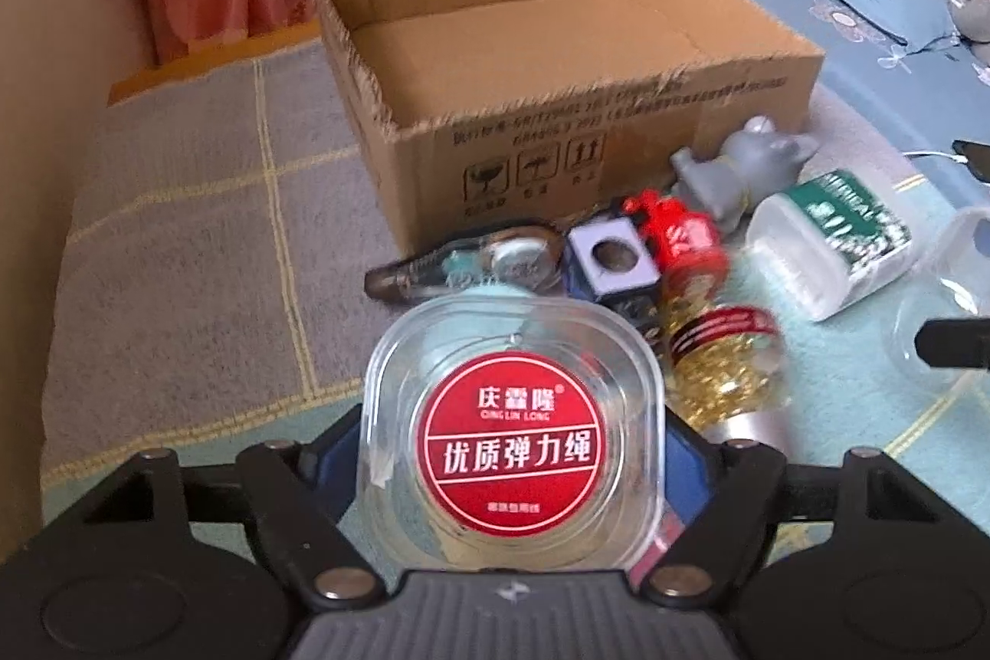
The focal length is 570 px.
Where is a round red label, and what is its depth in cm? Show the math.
Pixel: (509, 430)
Endpoints: (427, 402), (593, 485)
Apparent size = √((593 − 427)² + (485 − 402)²) = 186 px
Real size ≈ 4.2 cm
Depth = focal length × real size / apparent size = 570 × 4.2 / 186 = 12.9 cm
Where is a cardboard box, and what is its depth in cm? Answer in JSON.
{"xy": [513, 73], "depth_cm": 34.8}
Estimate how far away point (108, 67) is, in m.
0.479
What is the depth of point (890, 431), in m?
0.211
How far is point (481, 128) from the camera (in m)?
0.211
